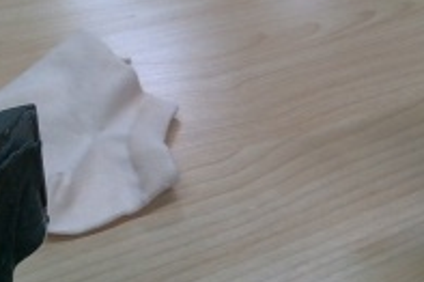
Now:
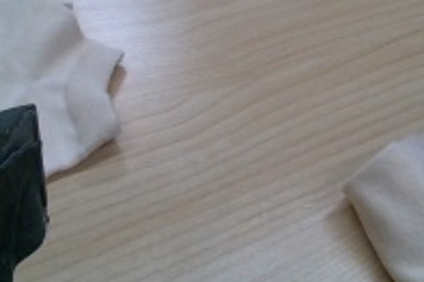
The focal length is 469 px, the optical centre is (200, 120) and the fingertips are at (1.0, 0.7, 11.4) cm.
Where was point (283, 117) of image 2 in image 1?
[326, 170]
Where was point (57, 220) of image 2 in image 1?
[123, 260]
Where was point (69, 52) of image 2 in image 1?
[130, 105]
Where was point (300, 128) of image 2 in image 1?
[343, 180]
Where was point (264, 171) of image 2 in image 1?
[311, 220]
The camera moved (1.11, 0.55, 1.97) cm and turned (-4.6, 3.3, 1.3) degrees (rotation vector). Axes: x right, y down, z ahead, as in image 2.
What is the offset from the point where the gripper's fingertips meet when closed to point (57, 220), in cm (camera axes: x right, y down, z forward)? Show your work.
In image 1: (123, 260)
Lens distortion: small
Corrected for the turn = (123, 260) rotated by (4.6, -3.3, -1.3) degrees = (100, 223)
Disparity in x = 100 - 57 = 43 px
Pixels from centre = 100 - 200 = -100 px
Depth = (focal length × move right - pixels from centre × move ahead) / disparity = (469 × 1.11 - (-100) × 1.97) / 43 = (520.59 - (-197)) / 43 = 717.59 / 43 = 16.7 cm
Right of the camera = (x - centre x) × depth / focal length = (57 - 200) × 16.7 / 469 = -5.1 cm
Down from the camera = (y - centre y) × depth / focal length = (220 - 120) × 16.7 / 469 = 3.6 cm
From the fingertips = (right, down, depth) - fingertips = (-5.1, 3.6, 16.7) - (1.0, 0.7, 11.4) = (-6.1, 2.9, 5.3) cm
Between the fingers? no
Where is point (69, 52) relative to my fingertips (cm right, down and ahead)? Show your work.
In image 1: (130, 105)
Lens distortion: small
Corrected for the turn = (130, 105) rotated by (4.6, -3.3, -1.3) degrees = (101, 69)
Disparity in x = 101 - 69 = 32 px
Pixels from centre = 101 - 200 = -99 px
Depth = (focal length × move right - pixels from centre × move ahead) / disparity = (469 × 1.11 - (-99) × 1.97) / 32 = (520.59 - (-195.03)) / 32 = 715.62 / 32 = 22.4 cm
Right of the camera = (x - centre x) × depth / focal length = (69 - 200) × 22.4 / 469 = -6.3 cm
Down from the camera = (y - centre y) × depth / focal length = (52 - 120) × 22.4 / 469 = -3.2 cm
From the fingertips = (right, down, depth) - fingertips = (-6.3, -3.2, 22.4) - (1.0, 0.7, 11.4) = (-7.3, -3.9, 11.0) cm
Between the fingers? no
